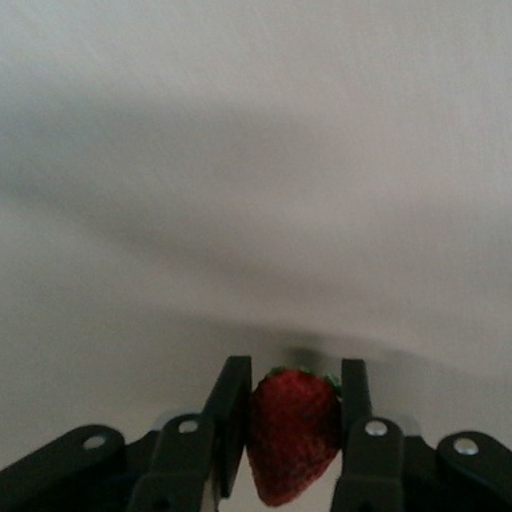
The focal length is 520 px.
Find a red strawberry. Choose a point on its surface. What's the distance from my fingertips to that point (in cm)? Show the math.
Where the fingertips would meet: pixel (295, 408), depth ≈ 16.4 cm
Red strawberry: pixel (293, 435), depth ≈ 13.8 cm
Forward = object depth − fingertip depth = 13.8 − 16.4 = -2.6 cm
Right of the fingertips ≈ 0.1 cm
Down from the fingertips ≈ -0.3 cm
Distance = √(forward² + right² + down²) = √((-2.6)² + 0.1² + (-0.3)²) = 2.6 cm
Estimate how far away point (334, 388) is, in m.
0.152
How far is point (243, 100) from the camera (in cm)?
16.3
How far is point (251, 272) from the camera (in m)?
0.173
